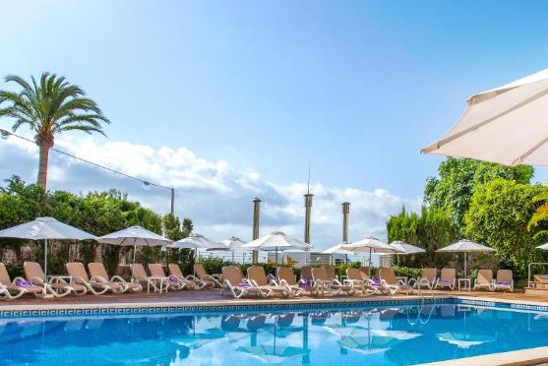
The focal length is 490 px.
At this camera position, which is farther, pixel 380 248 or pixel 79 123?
pixel 79 123

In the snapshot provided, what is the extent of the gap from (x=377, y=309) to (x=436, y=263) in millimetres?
8229

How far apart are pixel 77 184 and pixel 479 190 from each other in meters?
15.9

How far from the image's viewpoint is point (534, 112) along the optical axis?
8.50ft

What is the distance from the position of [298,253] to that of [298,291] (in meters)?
7.52

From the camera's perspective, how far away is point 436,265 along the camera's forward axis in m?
19.9

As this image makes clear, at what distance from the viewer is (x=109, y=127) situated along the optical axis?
19.7 m

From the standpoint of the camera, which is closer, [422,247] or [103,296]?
[103,296]

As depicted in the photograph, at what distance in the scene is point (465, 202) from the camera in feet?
94.4

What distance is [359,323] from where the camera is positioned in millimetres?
10093

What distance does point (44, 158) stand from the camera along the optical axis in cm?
1941

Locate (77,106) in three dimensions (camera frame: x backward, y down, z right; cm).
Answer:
(-1940, -274, -730)

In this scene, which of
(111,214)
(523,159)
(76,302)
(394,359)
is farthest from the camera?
(111,214)

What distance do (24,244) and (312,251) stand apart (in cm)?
862

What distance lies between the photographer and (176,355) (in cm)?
662

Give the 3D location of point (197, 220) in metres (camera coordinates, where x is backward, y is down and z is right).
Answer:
(-21.91, 1.76, -3.35)

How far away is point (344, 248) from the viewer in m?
16.4

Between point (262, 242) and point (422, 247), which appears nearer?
point (262, 242)

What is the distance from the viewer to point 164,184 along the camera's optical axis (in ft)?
87.7

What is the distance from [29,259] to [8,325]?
6257mm

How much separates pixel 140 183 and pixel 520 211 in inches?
683

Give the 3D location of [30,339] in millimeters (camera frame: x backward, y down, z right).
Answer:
(-7579, 2435, -3726)

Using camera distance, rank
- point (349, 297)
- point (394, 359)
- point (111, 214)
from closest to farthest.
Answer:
point (394, 359)
point (349, 297)
point (111, 214)
